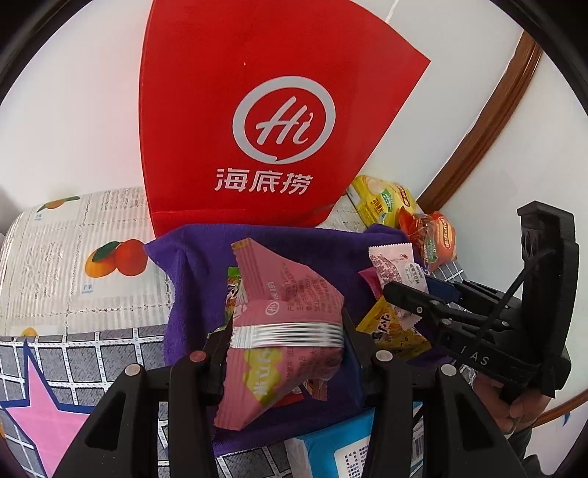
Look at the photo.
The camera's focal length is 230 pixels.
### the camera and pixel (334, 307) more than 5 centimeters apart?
Yep.

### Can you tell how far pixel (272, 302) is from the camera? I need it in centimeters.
Around 9.1 centimeters.

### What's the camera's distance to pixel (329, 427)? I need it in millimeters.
140 millimeters or so.

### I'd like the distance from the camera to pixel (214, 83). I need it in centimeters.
Its depth is about 10.9 centimeters.

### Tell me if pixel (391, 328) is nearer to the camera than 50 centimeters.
Yep.

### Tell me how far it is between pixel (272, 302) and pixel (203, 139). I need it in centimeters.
Somewhere around 13.3 centimeters.

